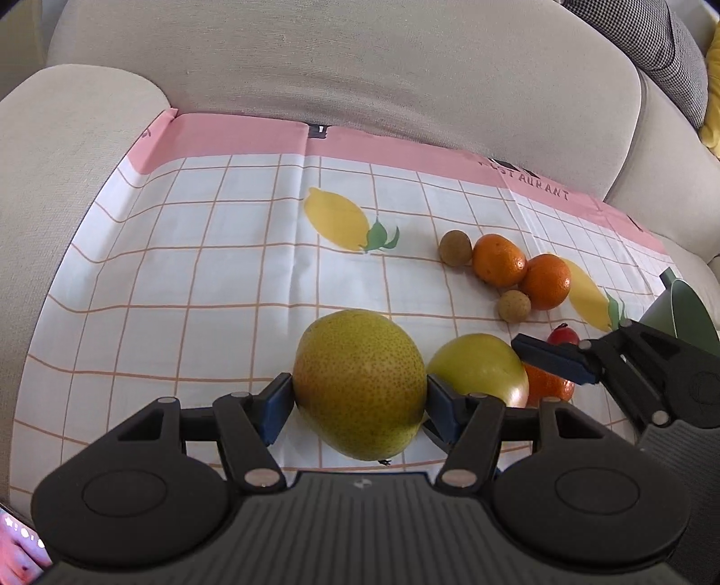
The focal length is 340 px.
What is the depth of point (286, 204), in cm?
25.9
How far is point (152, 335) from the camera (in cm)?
19.1
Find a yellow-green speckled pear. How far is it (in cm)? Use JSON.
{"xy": [358, 372], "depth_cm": 12.0}
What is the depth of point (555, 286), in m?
0.234
